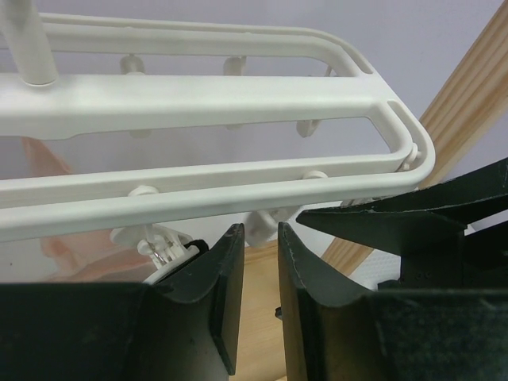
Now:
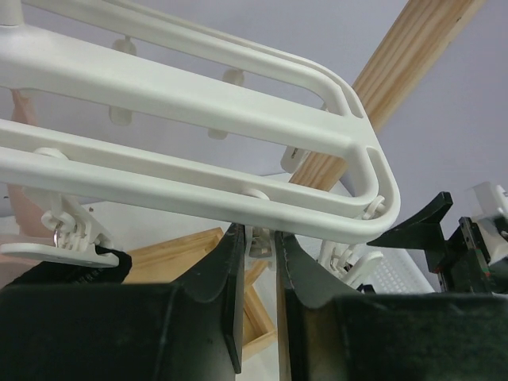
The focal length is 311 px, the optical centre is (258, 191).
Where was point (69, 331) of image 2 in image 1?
on the gripper
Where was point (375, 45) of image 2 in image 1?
[485, 23]
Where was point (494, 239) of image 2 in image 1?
out of view
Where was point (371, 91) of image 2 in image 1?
[467, 93]
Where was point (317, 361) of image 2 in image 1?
on the gripper
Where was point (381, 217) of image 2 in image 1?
moved
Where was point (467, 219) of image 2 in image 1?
out of view
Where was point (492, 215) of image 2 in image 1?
out of view
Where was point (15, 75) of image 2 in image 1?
[53, 130]
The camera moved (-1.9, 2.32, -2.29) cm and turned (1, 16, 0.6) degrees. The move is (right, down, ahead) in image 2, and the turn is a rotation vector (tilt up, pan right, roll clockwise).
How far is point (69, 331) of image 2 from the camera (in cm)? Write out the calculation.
In image 1: it moves with the camera, so can't triangulate
Depth by eye ~ 3.1 cm
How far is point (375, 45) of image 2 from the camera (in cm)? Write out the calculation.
In image 1: (485, 23)
Lens distortion: small
Without the rotation = (485, 23) rotated by (-1, -16, -0.6) degrees = (369, 51)
Disparity in x = 369 - 375 = -6 px, too small to triangulate
Depth by eye ~ 68.0 cm
